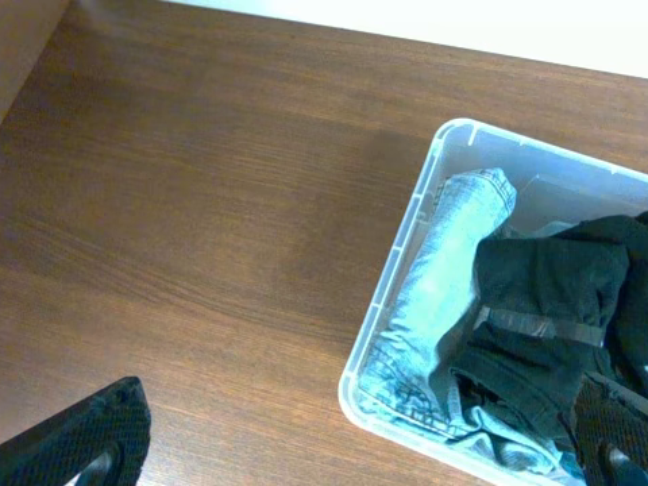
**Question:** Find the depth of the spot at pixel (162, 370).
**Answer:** The camera is 0.491 metres from the spot at pixel (162, 370).

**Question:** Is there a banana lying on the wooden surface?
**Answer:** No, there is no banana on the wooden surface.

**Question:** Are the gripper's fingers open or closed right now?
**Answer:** The gripper is open, with its fingers spread wide apart.

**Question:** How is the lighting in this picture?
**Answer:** Bright, with some glare

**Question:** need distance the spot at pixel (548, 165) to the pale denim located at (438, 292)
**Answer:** Just about 0.159 metres.

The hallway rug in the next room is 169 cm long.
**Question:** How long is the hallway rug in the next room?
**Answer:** 169 cm

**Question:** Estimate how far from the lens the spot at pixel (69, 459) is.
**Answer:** Around 0.075 metres.

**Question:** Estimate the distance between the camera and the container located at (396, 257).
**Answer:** Close to 0.355 metres.

